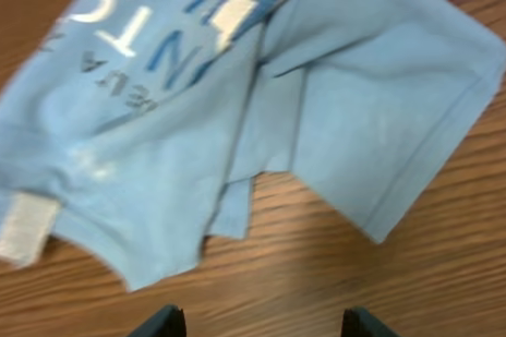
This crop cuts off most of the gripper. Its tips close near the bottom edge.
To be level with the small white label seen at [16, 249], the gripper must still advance 13.7 centimeters.
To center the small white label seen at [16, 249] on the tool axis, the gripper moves 17.4 centimeters to the left and 6.7 centimeters down.
